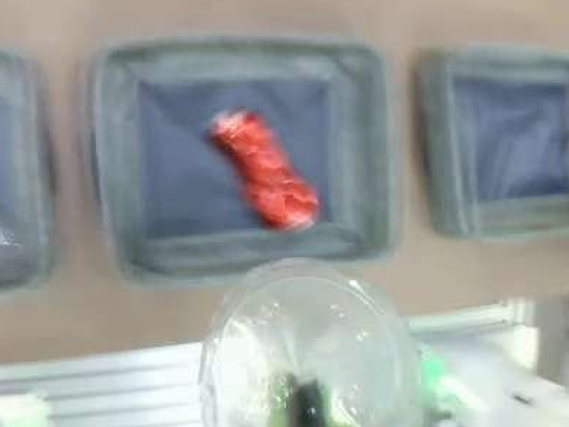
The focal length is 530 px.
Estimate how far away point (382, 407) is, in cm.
10.1
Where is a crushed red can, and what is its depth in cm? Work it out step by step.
Pixel: (285, 199)
Edges: (246, 184), (287, 154)
Size in pixels = sqrt((287 - 246)**2 + (184 - 154)**2) = 51 px
True size ~ 5.0 cm
Depth = focal length * true size / size in pixels = 530 * 5.0 / 51 = 52.0 cm
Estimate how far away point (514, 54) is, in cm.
52.7
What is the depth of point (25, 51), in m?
0.46
